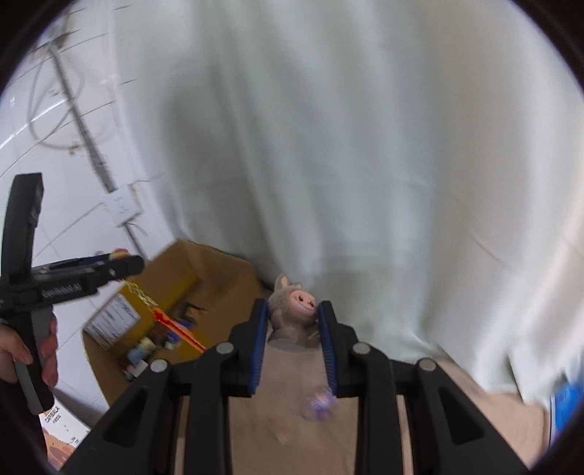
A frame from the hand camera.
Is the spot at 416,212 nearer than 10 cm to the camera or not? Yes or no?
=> No
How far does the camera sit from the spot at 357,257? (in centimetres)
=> 29.8 cm
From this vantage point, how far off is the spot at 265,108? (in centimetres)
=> 21.1 cm
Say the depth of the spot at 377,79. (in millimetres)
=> 153 mm
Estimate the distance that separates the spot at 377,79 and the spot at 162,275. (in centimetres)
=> 53.7 cm
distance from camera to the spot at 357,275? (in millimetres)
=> 318 mm
